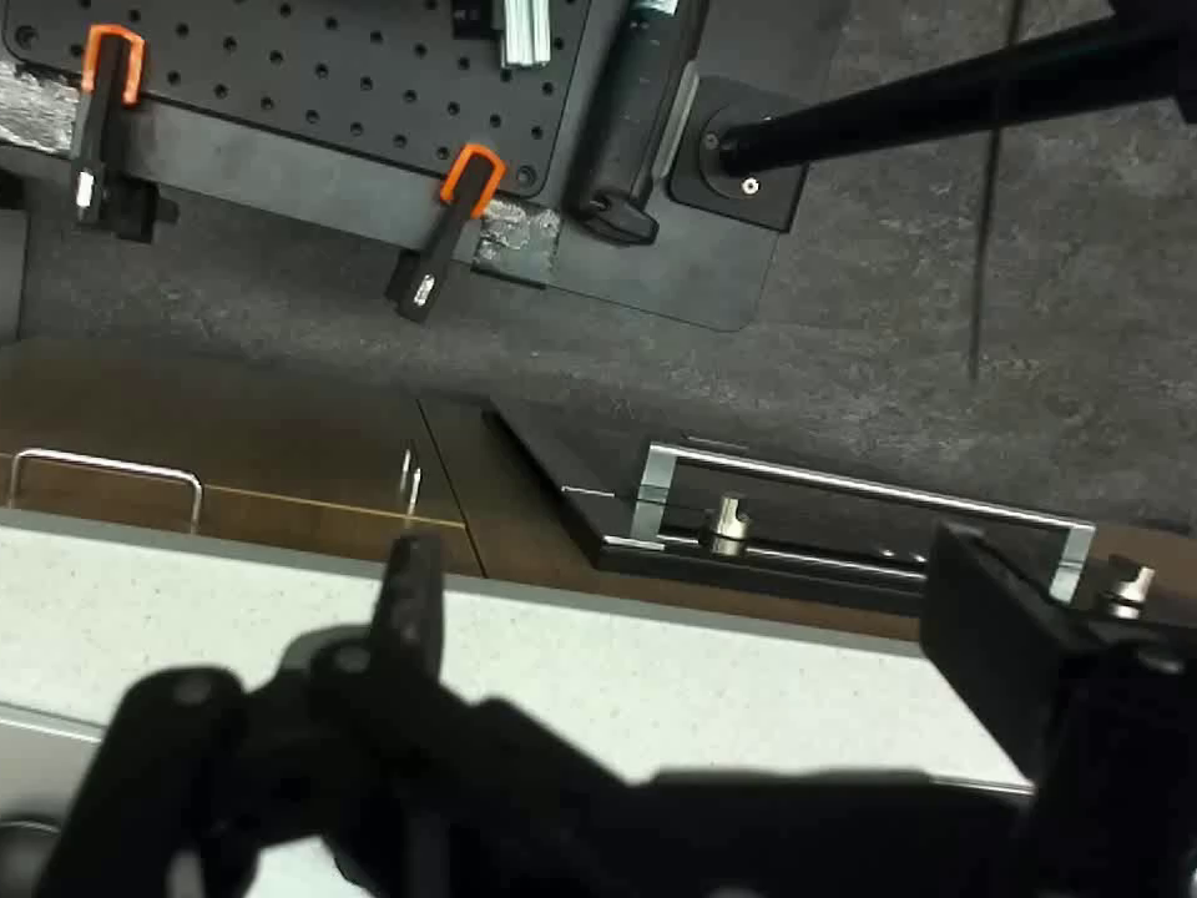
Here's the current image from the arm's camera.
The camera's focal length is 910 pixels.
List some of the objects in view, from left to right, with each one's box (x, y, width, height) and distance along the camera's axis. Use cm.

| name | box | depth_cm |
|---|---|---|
| black perforated metal plate | [4, 0, 587, 197] | 50.5 |
| black metal stand | [667, 76, 140, 156] | 56.4 |

